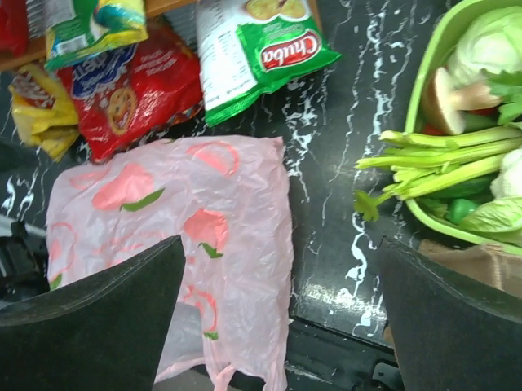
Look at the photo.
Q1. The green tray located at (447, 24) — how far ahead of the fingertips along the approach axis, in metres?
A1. 0.320

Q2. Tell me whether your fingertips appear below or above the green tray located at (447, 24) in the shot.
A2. Below

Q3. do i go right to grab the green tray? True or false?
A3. True

